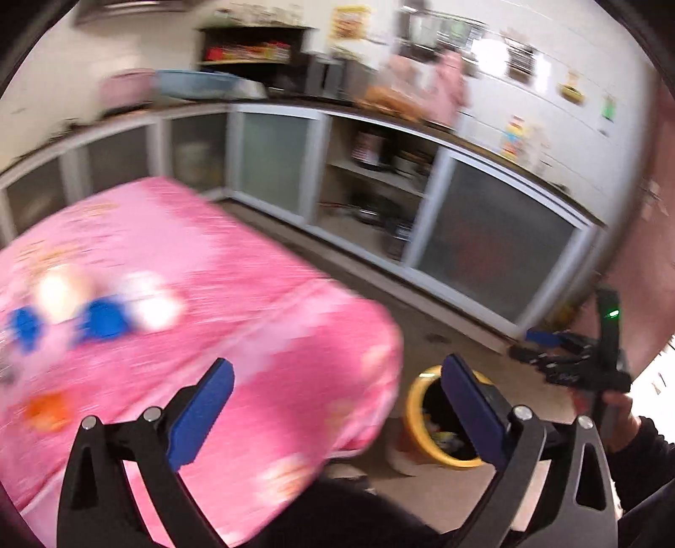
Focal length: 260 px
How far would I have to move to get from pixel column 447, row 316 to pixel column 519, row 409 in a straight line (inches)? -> 43.8 inches.
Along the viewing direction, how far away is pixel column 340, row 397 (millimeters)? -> 236 millimeters.
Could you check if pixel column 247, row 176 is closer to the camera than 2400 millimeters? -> Yes.
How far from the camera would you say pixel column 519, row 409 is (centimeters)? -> 6.2 centimeters.
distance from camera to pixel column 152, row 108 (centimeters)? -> 75.0 centimeters.
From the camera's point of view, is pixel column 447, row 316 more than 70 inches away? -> No.
